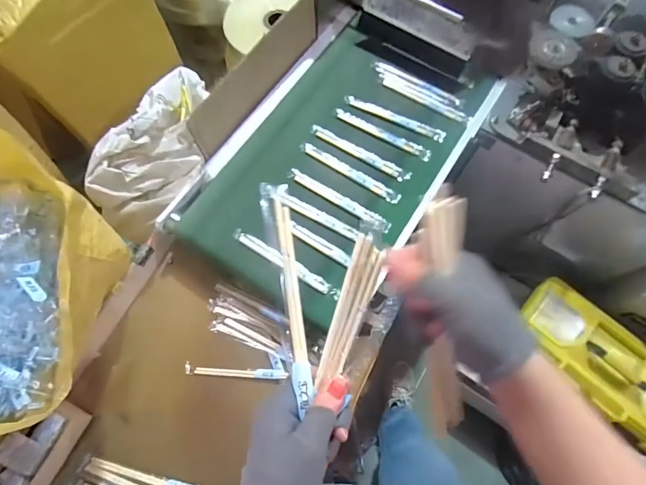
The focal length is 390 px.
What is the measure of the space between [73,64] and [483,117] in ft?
3.303

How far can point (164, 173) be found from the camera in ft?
3.351

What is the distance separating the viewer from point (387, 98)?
0.867 m

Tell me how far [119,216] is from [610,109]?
3.902 ft

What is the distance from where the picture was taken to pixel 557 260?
1.021 meters

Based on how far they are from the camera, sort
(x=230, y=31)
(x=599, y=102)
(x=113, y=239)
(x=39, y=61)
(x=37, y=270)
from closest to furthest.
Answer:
(x=37, y=270)
(x=113, y=239)
(x=599, y=102)
(x=39, y=61)
(x=230, y=31)

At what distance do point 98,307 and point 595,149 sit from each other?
1.043m

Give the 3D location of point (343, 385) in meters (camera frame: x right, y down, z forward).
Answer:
(0.016, 0.114, 0.311)

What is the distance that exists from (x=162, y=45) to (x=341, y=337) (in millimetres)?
1192

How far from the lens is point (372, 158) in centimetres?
79.6

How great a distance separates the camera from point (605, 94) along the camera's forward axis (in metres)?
0.778

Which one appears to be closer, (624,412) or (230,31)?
(624,412)

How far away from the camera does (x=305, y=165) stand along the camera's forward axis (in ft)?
2.585

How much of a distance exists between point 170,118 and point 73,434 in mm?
771

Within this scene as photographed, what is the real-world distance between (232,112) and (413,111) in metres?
0.390

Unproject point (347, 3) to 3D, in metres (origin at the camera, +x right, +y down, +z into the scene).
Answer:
(0.058, -0.571, 0.934)

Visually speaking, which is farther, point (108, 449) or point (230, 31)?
point (230, 31)

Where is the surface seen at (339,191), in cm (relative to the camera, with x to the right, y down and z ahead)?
(3.3, -10.3, 78.2)

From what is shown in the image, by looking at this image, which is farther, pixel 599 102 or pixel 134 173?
pixel 134 173

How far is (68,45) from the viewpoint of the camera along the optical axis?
0.959 metres

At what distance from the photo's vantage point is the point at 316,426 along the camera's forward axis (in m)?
0.296

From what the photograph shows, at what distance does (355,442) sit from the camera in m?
1.199

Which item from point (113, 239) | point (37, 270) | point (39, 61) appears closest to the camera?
point (37, 270)
